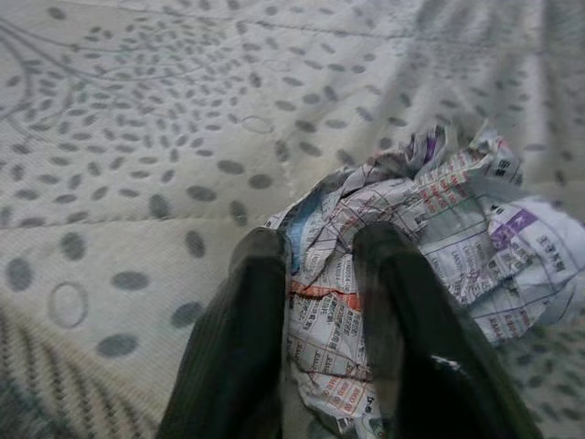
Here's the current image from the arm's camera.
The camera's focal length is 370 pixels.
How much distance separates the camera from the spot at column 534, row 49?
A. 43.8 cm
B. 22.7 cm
B.
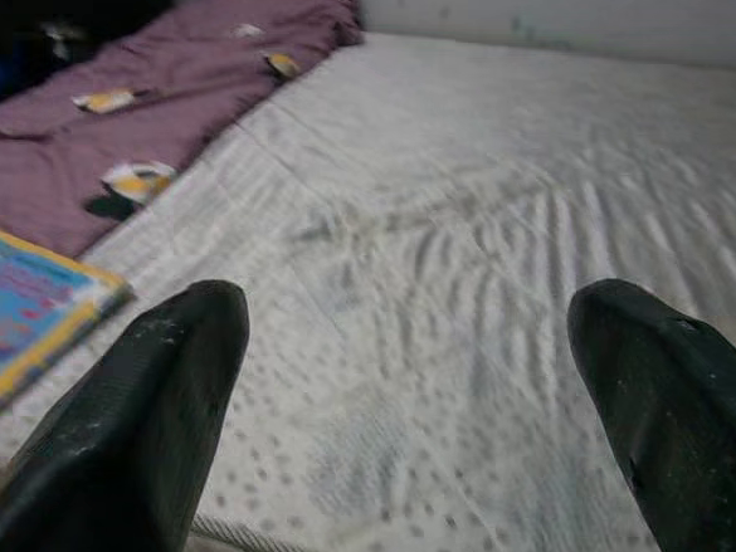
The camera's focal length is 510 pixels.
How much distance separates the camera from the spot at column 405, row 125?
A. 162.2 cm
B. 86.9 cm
B.
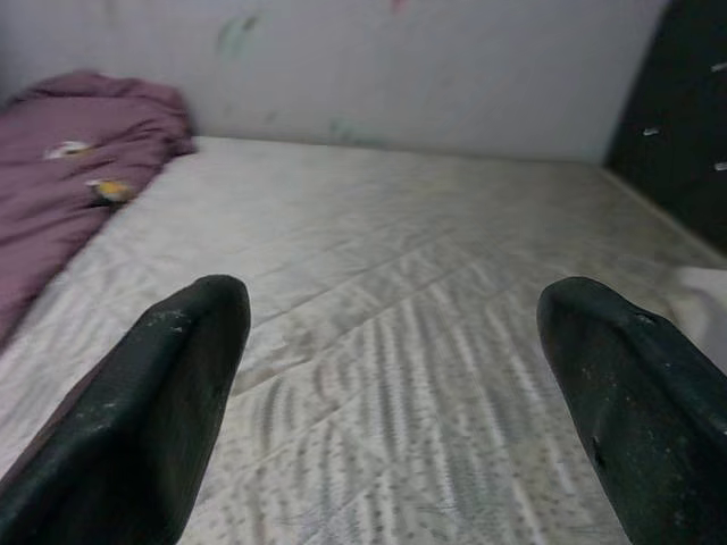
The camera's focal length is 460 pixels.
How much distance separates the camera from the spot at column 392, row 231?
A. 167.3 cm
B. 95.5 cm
B.
